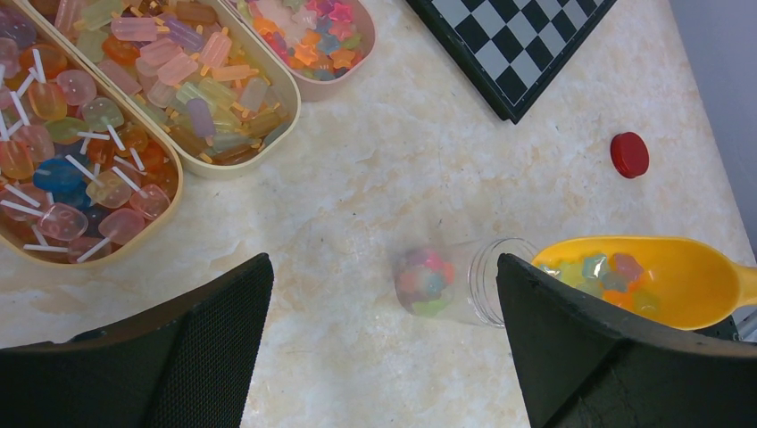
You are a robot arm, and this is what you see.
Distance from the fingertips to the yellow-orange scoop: 22.3 centimetres.
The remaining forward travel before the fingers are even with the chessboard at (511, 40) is 35.7 centimetres.
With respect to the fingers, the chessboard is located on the right.
